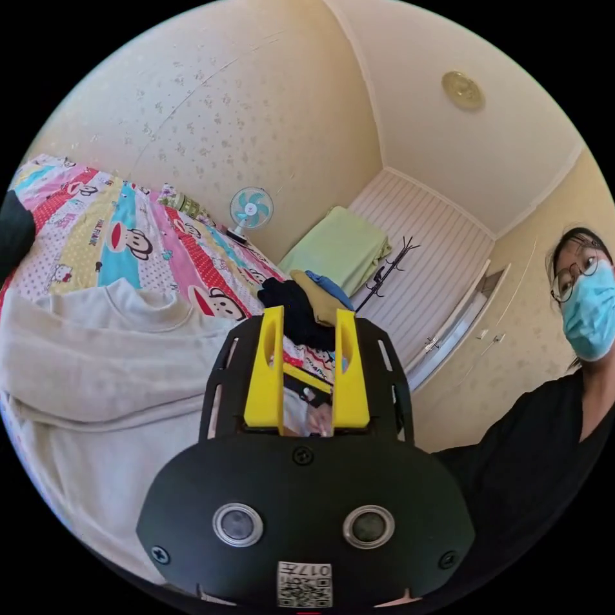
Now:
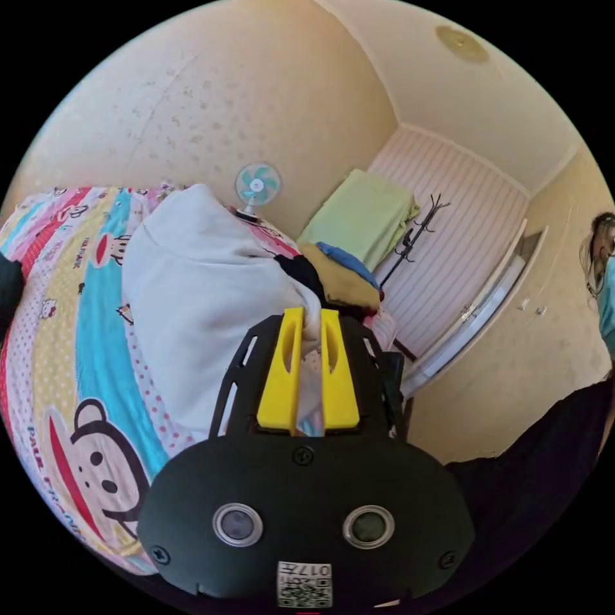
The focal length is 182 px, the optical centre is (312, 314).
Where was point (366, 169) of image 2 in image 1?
[347, 207]
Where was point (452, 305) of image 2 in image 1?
[416, 337]
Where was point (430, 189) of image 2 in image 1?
[402, 231]
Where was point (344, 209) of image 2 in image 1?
[323, 243]
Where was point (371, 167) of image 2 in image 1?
[352, 205]
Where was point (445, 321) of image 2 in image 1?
[409, 351]
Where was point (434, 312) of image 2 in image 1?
[399, 342]
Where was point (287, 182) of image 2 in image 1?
[276, 210]
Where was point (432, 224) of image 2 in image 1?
[402, 264]
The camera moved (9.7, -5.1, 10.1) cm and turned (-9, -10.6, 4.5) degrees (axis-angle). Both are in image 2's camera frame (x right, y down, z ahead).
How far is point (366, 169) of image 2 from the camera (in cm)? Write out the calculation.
Same point in image 1: (347, 207)
Lens distortion: too large to triangulate
Estimated depth ~ 249.5 cm
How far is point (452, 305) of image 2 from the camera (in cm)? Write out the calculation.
Same point in image 1: (416, 337)
Lens distortion: too large to triangulate
Estimated depth ~ 224.6 cm
